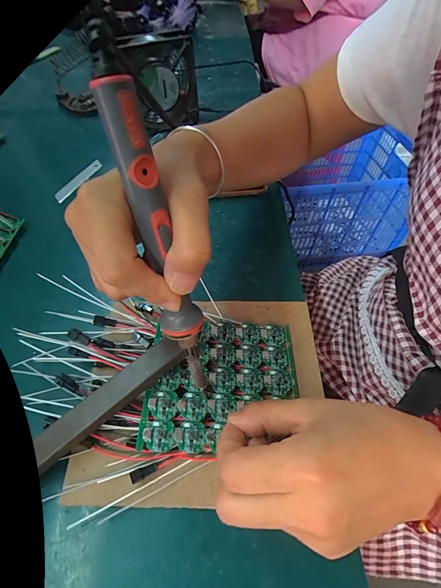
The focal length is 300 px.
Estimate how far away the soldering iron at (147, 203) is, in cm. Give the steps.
Opposite edges: (92, 14), (201, 392)
True span parallel to the image plane ≈ 22.7 cm
Span in pixels = √((201 − 92)² + (392 − 14)²) = 393 px
Distance from the camera = focal length × true span ÷ span in pixels = 300 × 22.7 ÷ 393 = 17.3 cm
